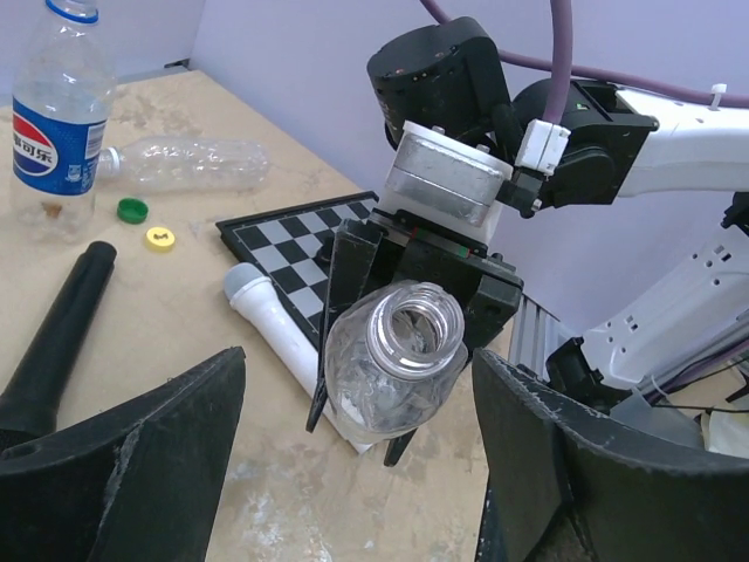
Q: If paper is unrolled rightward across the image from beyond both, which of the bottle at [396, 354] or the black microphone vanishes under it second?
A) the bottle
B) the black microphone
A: A)
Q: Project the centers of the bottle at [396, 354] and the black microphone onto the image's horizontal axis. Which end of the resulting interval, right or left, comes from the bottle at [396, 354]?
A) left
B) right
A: B)
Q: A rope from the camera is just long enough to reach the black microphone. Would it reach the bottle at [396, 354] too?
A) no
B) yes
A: B)
